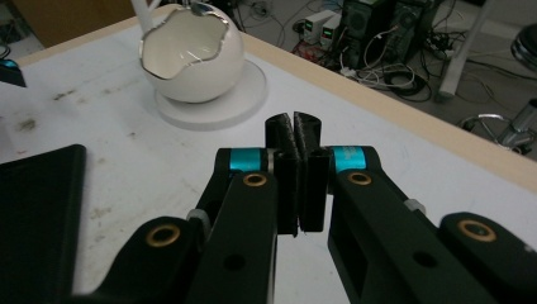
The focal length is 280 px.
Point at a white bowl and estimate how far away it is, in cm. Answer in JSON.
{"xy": [190, 47], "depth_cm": 39.7}
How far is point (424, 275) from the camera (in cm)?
4.7
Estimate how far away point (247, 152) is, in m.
0.097
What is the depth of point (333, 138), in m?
0.343
